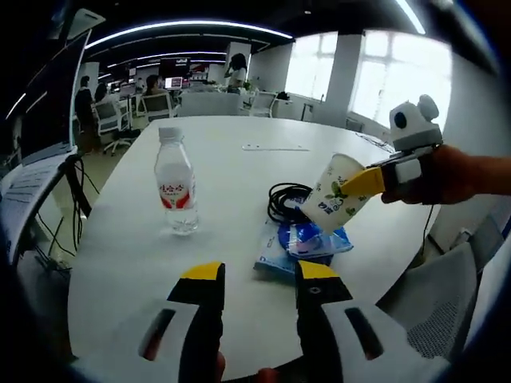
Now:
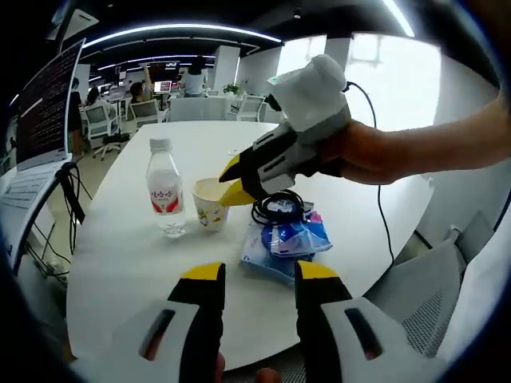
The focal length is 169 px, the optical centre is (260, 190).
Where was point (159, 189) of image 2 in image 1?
[168, 182]
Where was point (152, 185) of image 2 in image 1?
[160, 178]
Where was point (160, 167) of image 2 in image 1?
[169, 158]
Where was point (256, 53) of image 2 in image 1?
[267, 49]
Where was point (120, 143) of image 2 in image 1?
[131, 138]
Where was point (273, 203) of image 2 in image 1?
[290, 199]
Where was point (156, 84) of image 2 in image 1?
[167, 80]
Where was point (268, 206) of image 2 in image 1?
[285, 203]
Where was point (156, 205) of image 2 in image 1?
[165, 200]
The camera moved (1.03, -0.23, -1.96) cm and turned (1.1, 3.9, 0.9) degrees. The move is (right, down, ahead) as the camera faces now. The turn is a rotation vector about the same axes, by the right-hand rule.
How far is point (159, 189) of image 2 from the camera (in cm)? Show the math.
Match in image 1: (168, 182)
Lens distortion: too large to triangulate
Depth by eye ~ 20.1 cm
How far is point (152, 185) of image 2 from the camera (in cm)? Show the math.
Match in image 1: (160, 178)
Lens distortion: too large to triangulate
Depth by eye ~ 19.6 cm
